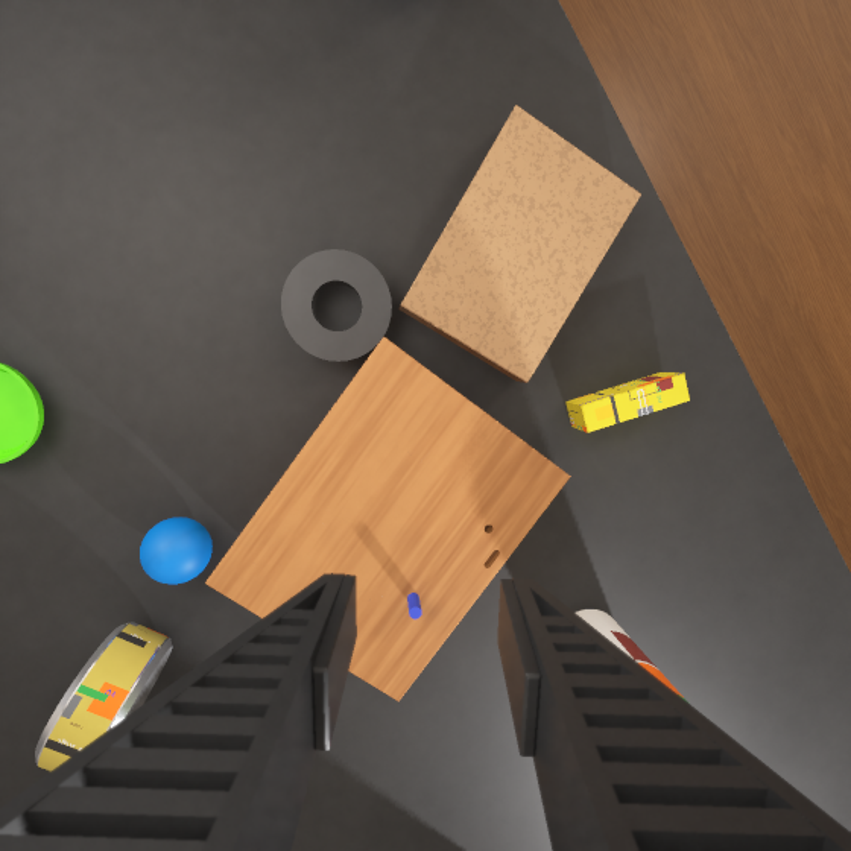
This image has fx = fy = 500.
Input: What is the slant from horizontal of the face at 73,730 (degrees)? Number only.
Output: 13
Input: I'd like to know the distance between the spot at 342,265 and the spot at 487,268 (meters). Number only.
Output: 0.09
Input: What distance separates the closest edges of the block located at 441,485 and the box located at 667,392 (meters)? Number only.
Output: 0.03
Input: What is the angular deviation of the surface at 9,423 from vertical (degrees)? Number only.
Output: 90
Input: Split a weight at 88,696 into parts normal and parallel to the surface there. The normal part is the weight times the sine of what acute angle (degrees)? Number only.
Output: 54
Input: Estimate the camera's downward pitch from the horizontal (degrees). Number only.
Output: 80
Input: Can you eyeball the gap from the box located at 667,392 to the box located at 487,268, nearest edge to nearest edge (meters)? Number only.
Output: 0.04
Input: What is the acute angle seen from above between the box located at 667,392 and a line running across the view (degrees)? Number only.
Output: 17
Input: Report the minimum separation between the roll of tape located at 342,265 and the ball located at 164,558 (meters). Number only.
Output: 0.13
